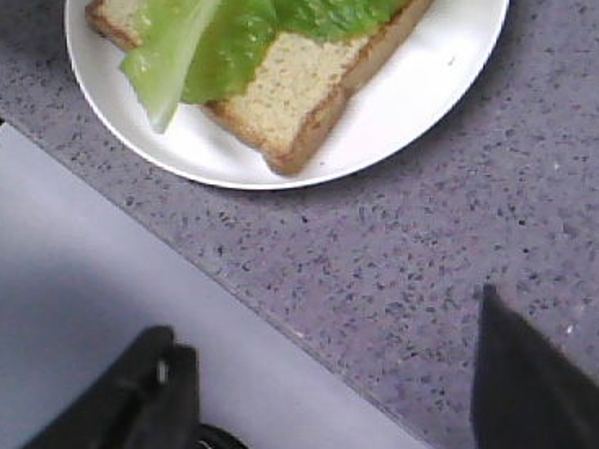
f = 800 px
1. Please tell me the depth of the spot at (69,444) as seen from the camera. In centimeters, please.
It's about 8.4 cm away.
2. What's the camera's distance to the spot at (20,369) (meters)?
Somewhere near 1.273 m.
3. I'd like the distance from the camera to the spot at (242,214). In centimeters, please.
Around 31.4 cm.
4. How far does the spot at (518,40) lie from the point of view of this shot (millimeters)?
313 mm or so.
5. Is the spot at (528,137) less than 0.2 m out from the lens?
No
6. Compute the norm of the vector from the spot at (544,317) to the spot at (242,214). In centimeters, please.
Straight line: 11.7 cm.
